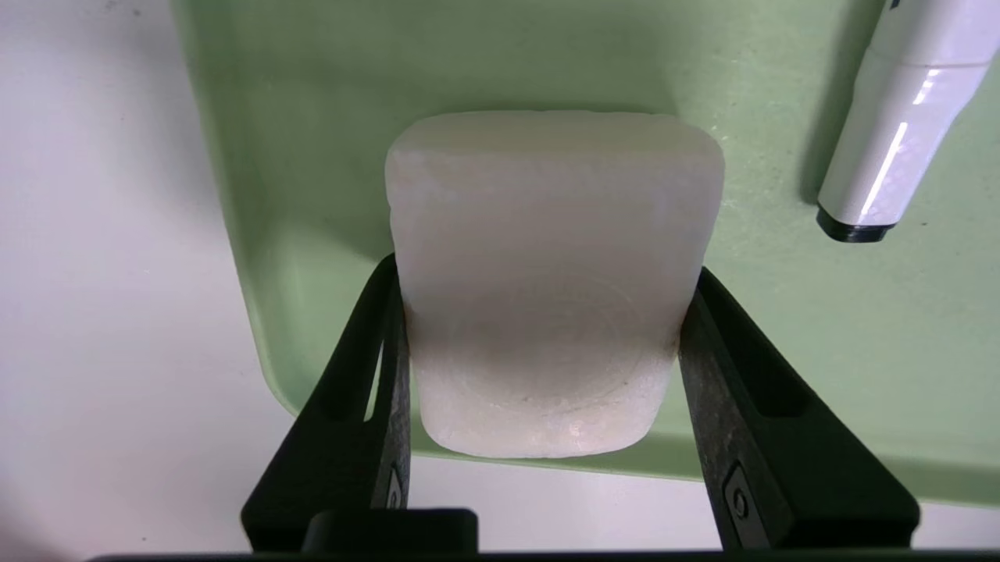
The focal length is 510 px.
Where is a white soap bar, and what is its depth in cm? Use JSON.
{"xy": [553, 204], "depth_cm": 9.5}
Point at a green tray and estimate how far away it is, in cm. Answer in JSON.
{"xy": [321, 72], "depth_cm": 10.0}
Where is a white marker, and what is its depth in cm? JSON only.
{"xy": [935, 40], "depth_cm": 8.0}
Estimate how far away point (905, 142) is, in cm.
9.0
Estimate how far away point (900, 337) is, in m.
0.140
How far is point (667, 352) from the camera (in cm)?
11.6
